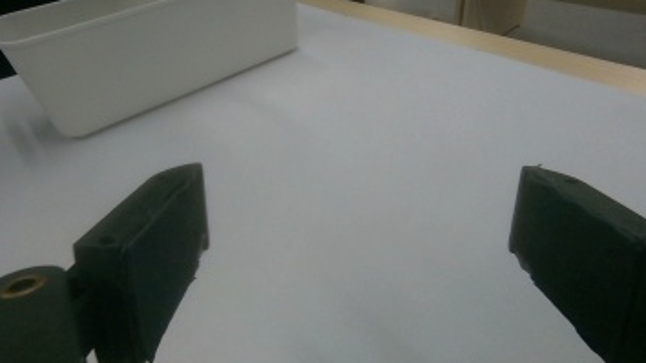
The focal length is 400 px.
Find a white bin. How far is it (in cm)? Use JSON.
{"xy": [112, 50], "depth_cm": 33.4}
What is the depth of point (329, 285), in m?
0.22
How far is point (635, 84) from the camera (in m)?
0.38
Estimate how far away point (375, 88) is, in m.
0.38
